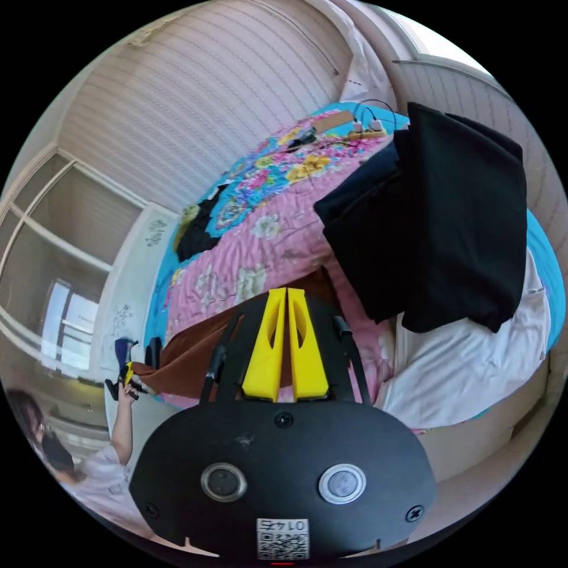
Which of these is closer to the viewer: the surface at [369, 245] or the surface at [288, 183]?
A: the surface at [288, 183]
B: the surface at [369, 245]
B
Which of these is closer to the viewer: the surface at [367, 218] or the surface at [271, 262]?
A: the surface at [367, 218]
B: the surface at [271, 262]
A
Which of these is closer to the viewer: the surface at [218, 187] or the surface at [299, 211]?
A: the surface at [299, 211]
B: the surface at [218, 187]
A
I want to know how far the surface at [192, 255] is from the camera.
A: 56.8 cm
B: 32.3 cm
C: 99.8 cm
C
